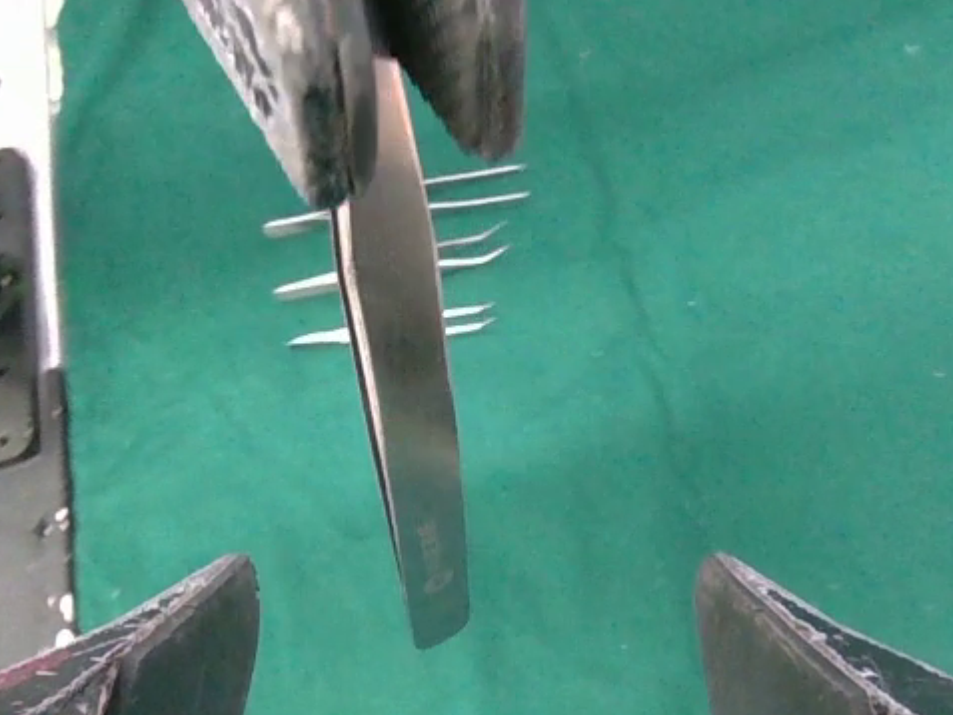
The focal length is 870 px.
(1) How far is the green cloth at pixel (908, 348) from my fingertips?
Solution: 0.282 meters
